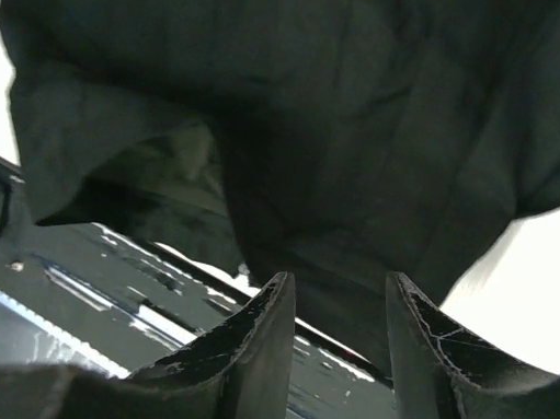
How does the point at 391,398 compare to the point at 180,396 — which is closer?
the point at 180,396

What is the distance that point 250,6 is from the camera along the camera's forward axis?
1.020 feet

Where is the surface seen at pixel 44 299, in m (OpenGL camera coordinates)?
(-0.214, -0.083, -0.463)

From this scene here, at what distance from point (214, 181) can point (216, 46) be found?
3.59 inches

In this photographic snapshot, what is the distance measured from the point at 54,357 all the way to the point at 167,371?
45.5 centimetres

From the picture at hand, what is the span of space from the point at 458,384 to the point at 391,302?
0.064 metres

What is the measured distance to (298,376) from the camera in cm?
36.8

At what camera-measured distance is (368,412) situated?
34.9 centimetres

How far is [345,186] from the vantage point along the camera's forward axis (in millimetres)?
306

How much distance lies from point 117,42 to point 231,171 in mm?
135

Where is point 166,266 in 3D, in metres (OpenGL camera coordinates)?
(-0.092, -0.047, -0.404)

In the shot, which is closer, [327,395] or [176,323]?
[327,395]

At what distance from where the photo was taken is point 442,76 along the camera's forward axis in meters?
0.261

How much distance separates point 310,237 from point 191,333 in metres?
0.148

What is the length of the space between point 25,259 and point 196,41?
0.888 feet

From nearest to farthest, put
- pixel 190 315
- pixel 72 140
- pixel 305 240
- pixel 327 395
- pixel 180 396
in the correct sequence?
pixel 180 396 → pixel 72 140 → pixel 305 240 → pixel 327 395 → pixel 190 315

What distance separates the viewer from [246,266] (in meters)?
0.342

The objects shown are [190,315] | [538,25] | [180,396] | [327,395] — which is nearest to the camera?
[180,396]

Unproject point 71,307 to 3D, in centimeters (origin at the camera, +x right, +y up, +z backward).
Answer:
(-18.5, -8.9, -45.1)

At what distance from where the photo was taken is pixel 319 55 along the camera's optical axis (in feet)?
0.949

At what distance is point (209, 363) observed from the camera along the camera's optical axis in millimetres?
79

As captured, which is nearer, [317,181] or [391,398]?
[317,181]

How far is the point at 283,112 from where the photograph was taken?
12.28 inches
